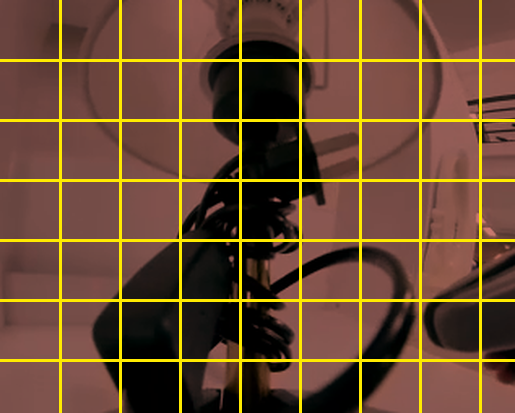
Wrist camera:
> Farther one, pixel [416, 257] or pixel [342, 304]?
pixel [342, 304]
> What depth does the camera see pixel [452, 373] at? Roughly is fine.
276mm
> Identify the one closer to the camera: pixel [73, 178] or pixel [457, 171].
pixel [73, 178]
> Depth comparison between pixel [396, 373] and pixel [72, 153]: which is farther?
pixel [72, 153]
